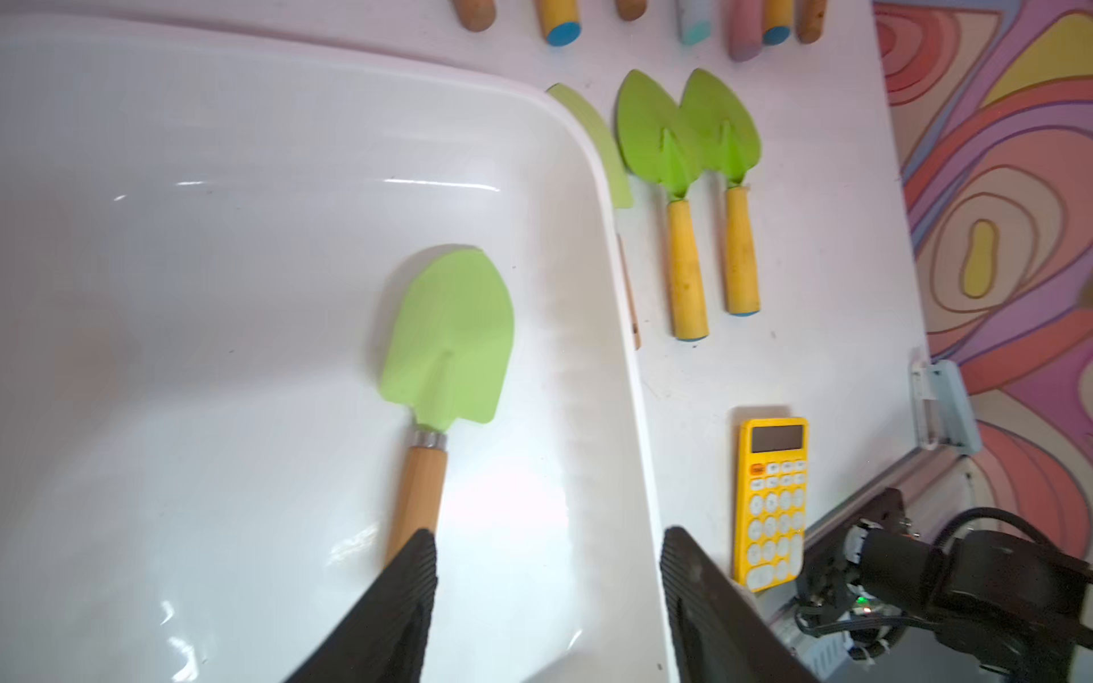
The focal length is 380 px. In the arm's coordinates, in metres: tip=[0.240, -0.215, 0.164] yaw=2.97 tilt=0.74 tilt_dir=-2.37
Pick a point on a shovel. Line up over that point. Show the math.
Shovel: at (441, 366)
Going straight down, the gripper lands at: (441, 462)
Gap right in the picture ≈ 0.001 m
Gap up in the picture ≈ 0.048 m
Picture right, in the arm's axes = (cos(yaw), sin(yaw)) = (cos(2.97), sin(2.97)) = (-0.985, 0.171)
Picture up, in the arm's axes = (-sin(yaw), cos(yaw)) = (-0.171, -0.985)
Move = gap right × picture right + gap up × picture up = 0.001 × (-0.985, 0.171) + 0.048 × (-0.171, -0.985) = (-0.009, -0.047) m
Goal = tip + move = (0.240, -0.215) + (-0.009, -0.047) = (0.231, -0.262) m
Length of the move = √((-0.009)² + (-0.047)²) = 0.048 m
Lined up before moving (within 0.02 m)? 0.048 ≥ 0.02, so no
